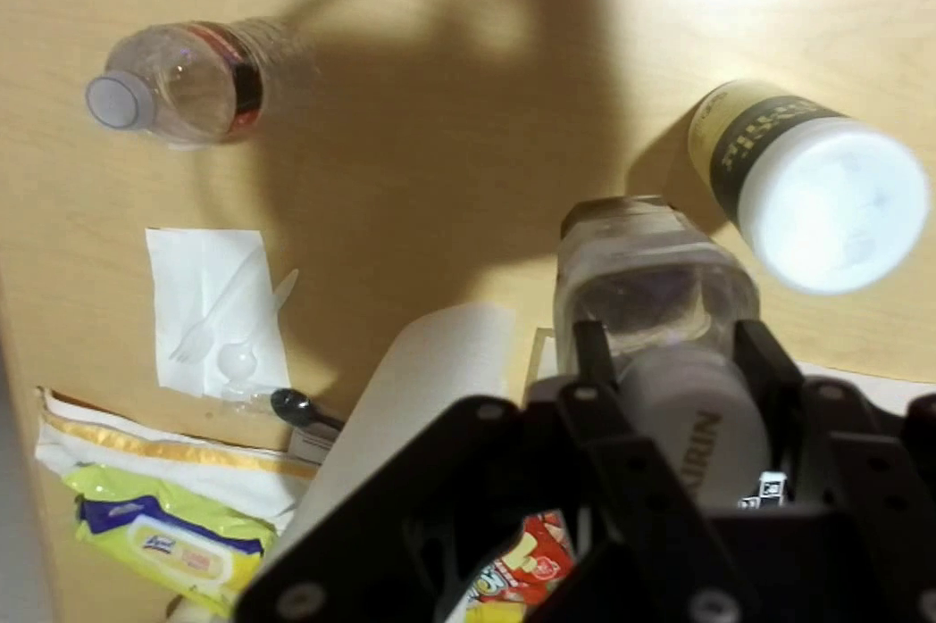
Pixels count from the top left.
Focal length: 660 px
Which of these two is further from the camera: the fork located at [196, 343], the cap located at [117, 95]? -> The fork
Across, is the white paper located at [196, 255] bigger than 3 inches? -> Yes
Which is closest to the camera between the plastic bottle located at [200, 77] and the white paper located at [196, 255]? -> The plastic bottle
